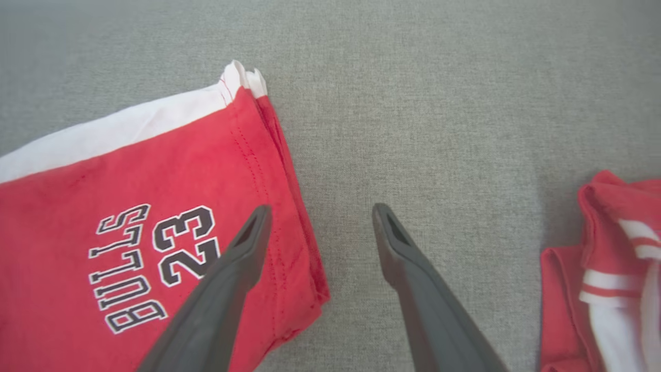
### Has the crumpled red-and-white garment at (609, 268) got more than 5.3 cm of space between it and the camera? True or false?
true

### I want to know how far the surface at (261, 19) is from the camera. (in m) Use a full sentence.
The depth of the surface at (261, 19) is 0.172 m.

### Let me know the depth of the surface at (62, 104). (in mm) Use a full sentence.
The depth of the surface at (62, 104) is 164 mm.

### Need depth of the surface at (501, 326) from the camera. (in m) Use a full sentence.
From the lens, the surface at (501, 326) is about 0.121 m away.

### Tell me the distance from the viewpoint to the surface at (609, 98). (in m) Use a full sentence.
Looking through the camera, the surface at (609, 98) is about 0.147 m away.

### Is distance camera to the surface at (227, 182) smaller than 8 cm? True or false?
false

